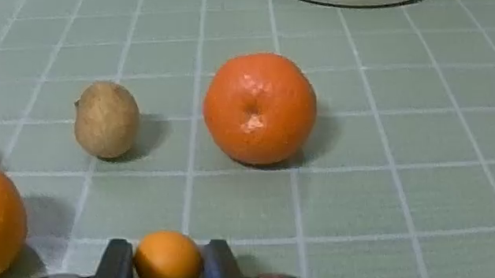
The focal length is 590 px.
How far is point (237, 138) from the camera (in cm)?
18.8
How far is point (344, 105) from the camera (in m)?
0.227
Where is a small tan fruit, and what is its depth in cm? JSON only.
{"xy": [105, 128], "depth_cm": 19.9}
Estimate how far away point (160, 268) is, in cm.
13.8
